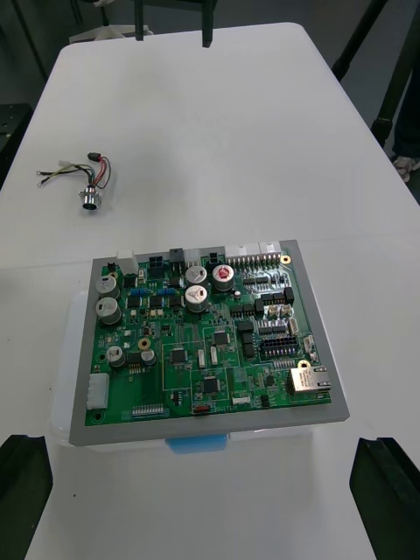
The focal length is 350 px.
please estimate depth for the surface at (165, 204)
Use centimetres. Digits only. 58
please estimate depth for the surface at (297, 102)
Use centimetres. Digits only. 75
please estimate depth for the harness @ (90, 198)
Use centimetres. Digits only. 57
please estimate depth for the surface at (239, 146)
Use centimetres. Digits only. 67
